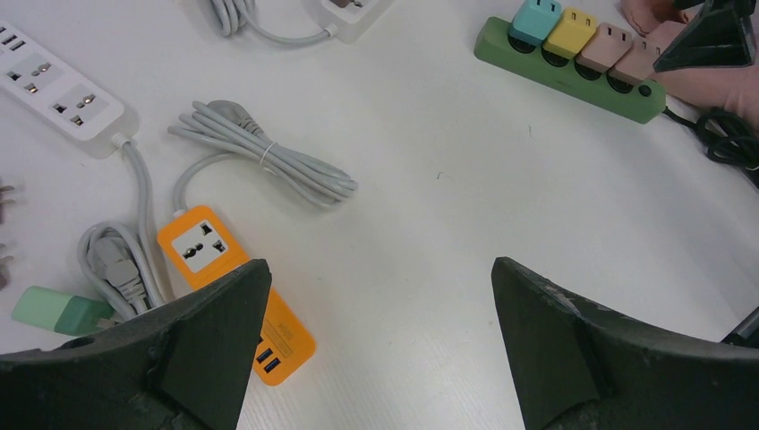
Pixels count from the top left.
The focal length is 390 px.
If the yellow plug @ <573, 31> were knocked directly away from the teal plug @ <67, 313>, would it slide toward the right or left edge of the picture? right
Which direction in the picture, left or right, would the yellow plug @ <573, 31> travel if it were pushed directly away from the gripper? right
